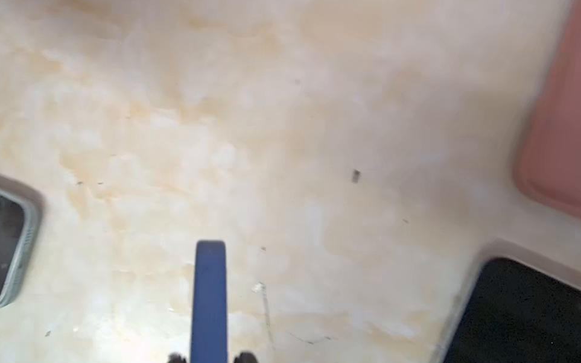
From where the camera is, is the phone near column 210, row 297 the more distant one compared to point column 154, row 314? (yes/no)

no

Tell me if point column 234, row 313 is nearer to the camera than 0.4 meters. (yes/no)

yes

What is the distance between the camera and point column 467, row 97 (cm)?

That's 24.7 centimeters.

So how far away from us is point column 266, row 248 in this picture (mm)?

251 millimeters from the camera.

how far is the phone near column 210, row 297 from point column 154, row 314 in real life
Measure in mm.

Straight line: 189 millimeters.

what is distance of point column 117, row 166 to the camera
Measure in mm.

Roughly 268 millimeters.

